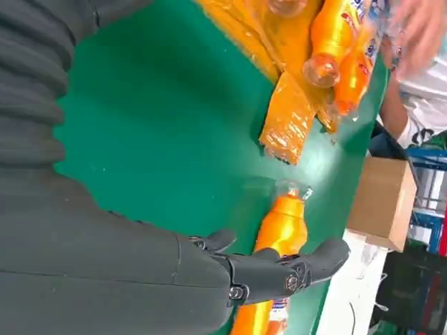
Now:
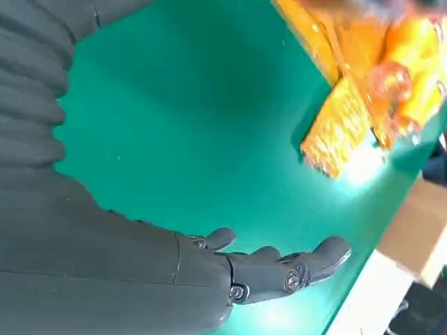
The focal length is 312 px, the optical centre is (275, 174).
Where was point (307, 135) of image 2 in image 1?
[262, 129]
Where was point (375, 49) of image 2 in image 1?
[304, 46]
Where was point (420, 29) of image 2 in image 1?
[336, 23]
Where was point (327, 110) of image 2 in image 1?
[275, 105]
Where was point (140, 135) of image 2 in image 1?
[119, 145]
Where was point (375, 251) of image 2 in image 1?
[346, 230]
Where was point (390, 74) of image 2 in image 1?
[320, 65]
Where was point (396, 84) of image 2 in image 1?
[327, 72]
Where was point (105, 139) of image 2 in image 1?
[89, 152]
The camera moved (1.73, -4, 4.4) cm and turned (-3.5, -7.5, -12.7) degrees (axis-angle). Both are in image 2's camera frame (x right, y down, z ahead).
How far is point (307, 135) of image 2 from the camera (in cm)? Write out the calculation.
Same point in image 1: (262, 129)
Lens distortion: small
Without the rotation = (262, 129) rotated by (3.5, 7.5, 12.7) degrees = (315, 112)
Parallax in y = 112 - 135 = -23 px
Pixels from centre = 112 - 174 = -62 px
Depth = (focal length * move down - pixels from centre * move ahead) / parallax = (312 * (-4) - (-62) * 4.4) / (-23) = (-1248 - (-272.8)) / (-23) = -975.2 / (-23) = 42.4 cm
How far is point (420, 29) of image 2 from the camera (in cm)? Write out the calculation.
Same point in image 1: (336, 23)
Lens distortion: small
Without the rotation = (336, 23) rotated by (3.5, 7.5, 12.7) degrees = (419, 15)
Parallax in y = 15 - 29 = -14 px
Pixels from centre = 15 - 174 = -159 px
Depth = (focal length * move down - pixels from centre * move ahead) / parallax = (312 * (-4) - (-159) * 4.4) / (-14) = (-1248 - (-699.6)) / (-14) = -548.4 / (-14) = 39.2 cm
